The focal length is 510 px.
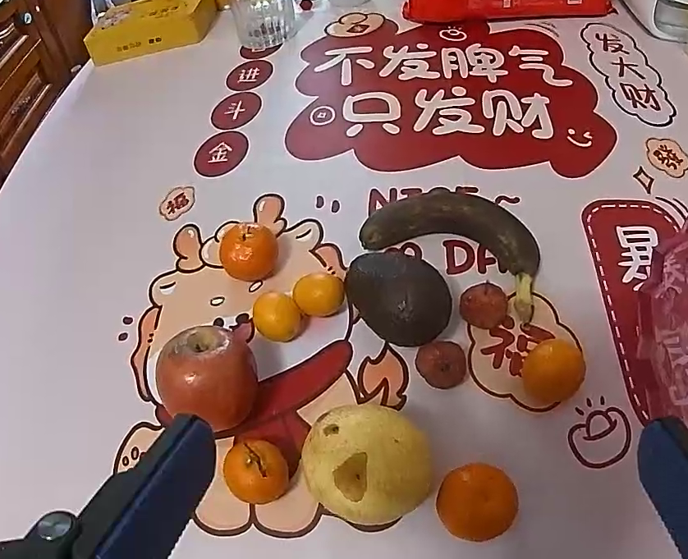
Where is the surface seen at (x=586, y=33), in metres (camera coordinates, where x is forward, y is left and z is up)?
(0.536, -0.300, 0.320)

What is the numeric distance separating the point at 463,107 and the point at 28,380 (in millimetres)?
473

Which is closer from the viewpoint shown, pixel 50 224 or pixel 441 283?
pixel 441 283

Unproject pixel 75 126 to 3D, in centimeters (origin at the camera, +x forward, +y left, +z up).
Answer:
(55.0, 34.4, 18.6)

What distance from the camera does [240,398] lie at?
29.6 centimetres

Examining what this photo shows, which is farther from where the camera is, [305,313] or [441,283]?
[305,313]

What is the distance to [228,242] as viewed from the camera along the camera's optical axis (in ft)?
1.20

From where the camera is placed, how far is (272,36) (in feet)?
1.88

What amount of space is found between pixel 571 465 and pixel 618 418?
0.05 meters

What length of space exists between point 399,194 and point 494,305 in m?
0.14

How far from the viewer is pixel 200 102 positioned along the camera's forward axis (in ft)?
1.74

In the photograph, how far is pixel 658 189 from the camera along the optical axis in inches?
15.15

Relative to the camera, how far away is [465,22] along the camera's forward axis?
0.57 metres

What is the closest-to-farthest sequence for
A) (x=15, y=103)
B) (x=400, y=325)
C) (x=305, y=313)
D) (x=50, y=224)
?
(x=400, y=325) < (x=305, y=313) < (x=50, y=224) < (x=15, y=103)

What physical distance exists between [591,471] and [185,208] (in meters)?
0.39

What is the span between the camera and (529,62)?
506 millimetres

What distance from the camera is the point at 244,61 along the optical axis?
56.7 cm

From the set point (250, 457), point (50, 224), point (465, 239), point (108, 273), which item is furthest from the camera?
point (50, 224)

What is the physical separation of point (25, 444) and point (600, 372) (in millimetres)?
436

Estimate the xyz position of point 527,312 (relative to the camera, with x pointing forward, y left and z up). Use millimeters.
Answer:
(330, -125, -23)

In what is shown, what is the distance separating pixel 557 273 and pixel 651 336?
0.11m

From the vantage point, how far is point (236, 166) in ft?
1.50

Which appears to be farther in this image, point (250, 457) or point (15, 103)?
point (15, 103)
